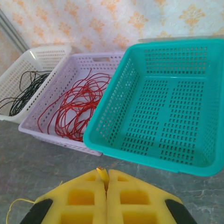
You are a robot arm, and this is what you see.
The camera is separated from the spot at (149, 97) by 53.5 centimetres.
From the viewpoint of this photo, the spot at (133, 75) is 54.7 centimetres away.
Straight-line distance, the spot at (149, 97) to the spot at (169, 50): 14.1 centimetres.
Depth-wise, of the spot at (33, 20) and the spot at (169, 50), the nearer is the spot at (169, 50).
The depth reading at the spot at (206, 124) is 41.4 centimetres.
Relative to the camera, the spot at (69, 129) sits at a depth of 55.6 centimetres.
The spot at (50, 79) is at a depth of 58.9 centimetres.
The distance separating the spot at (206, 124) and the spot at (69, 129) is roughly 37.1 centimetres.
